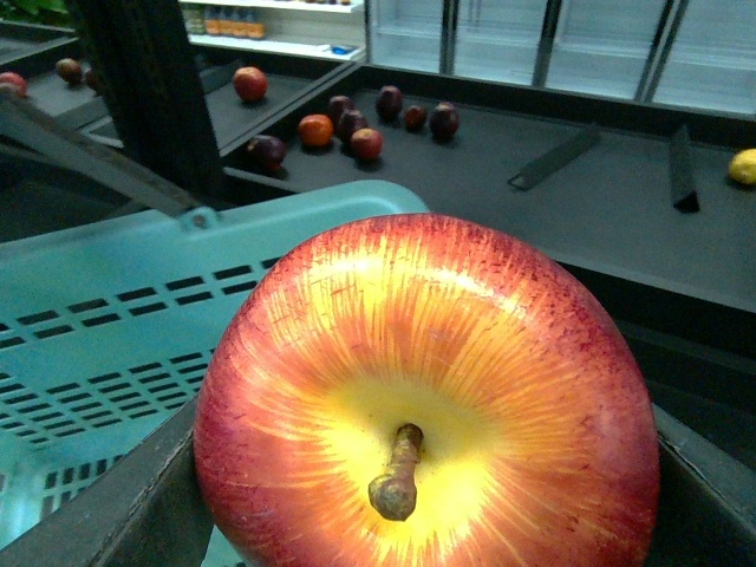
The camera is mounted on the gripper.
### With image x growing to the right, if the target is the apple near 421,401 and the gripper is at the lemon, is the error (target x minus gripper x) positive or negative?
negative

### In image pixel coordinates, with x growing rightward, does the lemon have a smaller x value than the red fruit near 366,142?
no

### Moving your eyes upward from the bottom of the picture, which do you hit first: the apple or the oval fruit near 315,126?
the apple

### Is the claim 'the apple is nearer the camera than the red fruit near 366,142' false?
no

